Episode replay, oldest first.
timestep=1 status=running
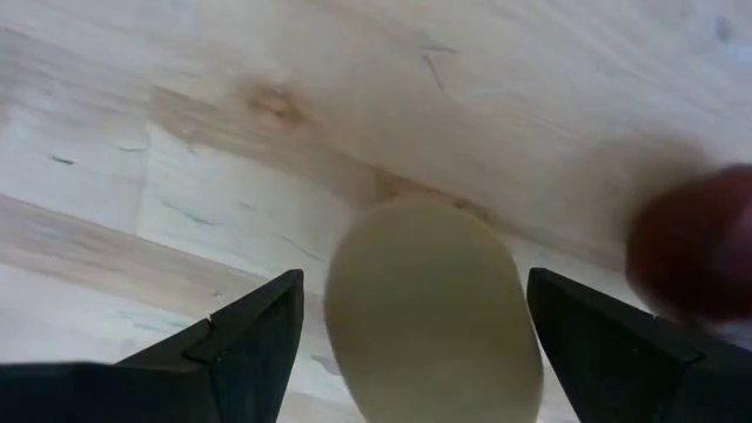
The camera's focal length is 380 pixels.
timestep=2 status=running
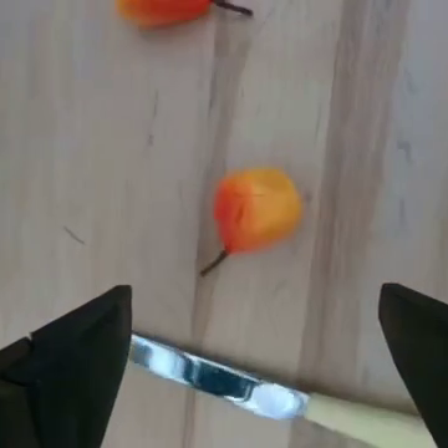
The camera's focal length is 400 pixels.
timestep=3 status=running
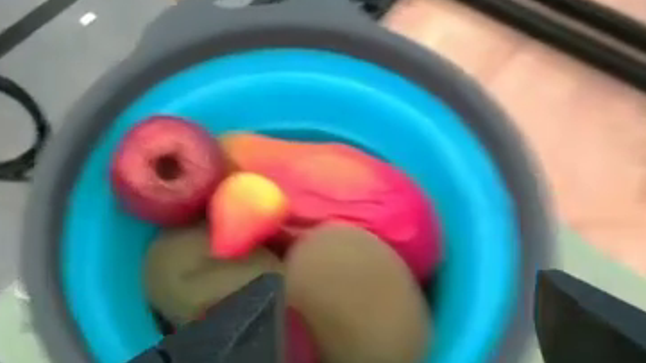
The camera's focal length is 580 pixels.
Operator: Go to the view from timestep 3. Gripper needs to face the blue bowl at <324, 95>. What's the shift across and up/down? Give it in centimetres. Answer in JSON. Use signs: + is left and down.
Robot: {"left_cm": 2.5, "down_cm": -0.2}
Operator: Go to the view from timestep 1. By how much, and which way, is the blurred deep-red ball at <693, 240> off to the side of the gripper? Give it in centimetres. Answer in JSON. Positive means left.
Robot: {"left_cm": -6.8}
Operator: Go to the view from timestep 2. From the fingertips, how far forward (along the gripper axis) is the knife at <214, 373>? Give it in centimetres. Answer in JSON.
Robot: {"result_cm": 3.6}
